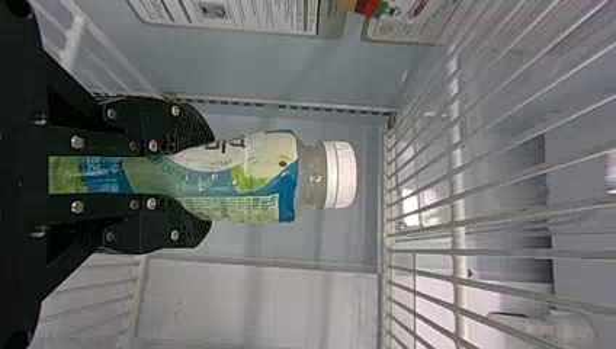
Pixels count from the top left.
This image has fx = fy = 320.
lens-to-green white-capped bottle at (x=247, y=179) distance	0.137 meters
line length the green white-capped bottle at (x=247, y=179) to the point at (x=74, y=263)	0.069 meters
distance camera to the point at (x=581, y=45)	0.246 meters
